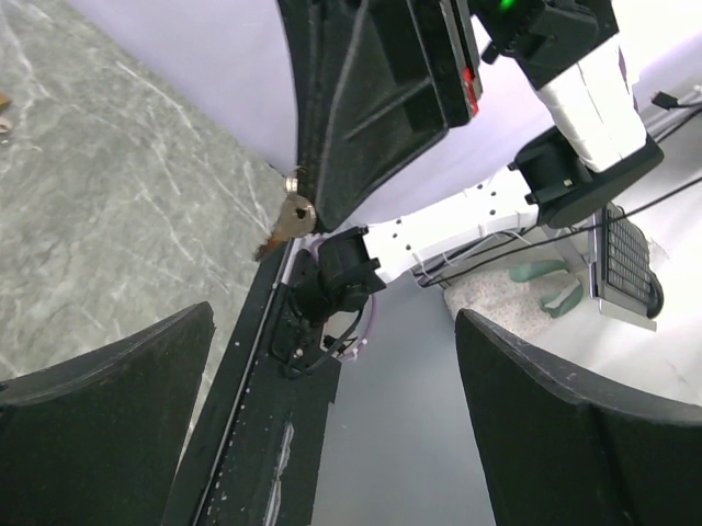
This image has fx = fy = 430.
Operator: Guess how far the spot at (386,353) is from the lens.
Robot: 69.6 centimeters from the camera.
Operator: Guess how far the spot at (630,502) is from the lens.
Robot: 6.1 centimeters from the camera.
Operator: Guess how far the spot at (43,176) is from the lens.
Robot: 44.4 centimeters from the camera.
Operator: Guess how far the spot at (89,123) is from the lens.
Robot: 51.9 centimeters from the camera.
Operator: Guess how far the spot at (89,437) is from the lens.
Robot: 8.0 centimeters from the camera.
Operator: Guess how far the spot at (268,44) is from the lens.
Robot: 65.4 centimeters from the camera.
